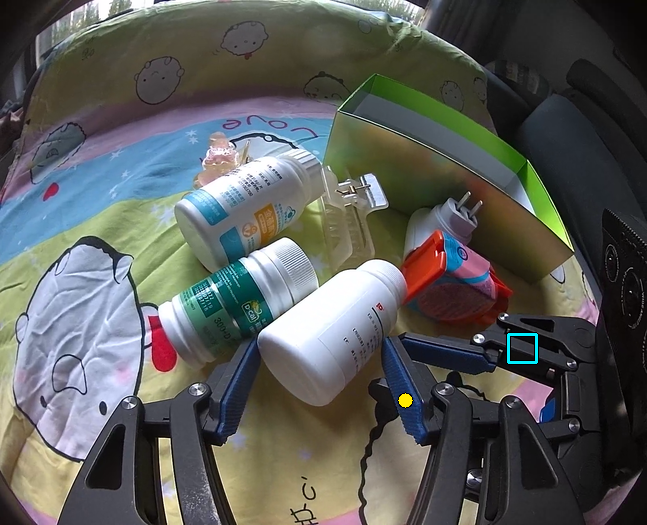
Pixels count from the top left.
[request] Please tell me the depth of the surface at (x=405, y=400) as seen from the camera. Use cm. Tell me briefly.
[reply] That's 8.0 cm.
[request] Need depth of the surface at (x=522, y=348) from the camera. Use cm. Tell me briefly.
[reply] Around 9.7 cm.
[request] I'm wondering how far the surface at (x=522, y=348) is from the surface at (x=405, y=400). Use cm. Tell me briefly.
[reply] The distance is about 7.8 cm.
